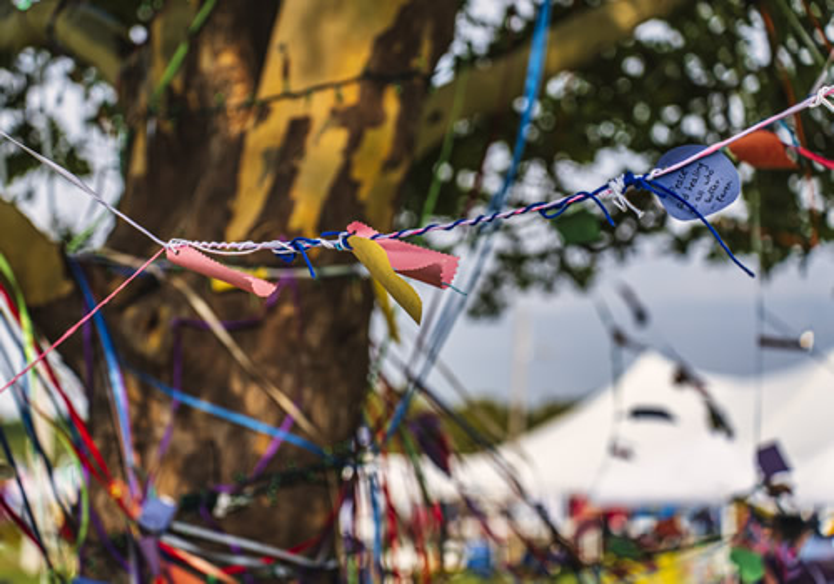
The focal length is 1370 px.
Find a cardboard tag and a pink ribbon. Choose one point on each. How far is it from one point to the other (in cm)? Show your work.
Cardboard tag: pixel (698, 182), depth ≈ 91.0 cm
Pink ribbon: pixel (412, 259), depth ≈ 88.4 cm
Offset in the image plane ≈ 19.7 cm
Depth offset = 91.0 − 88.4 = 2.6 cm
Total distance = √(offset in the image plane² + depth offset²) = √(19.7² + 2.6²) = 19.9 cm
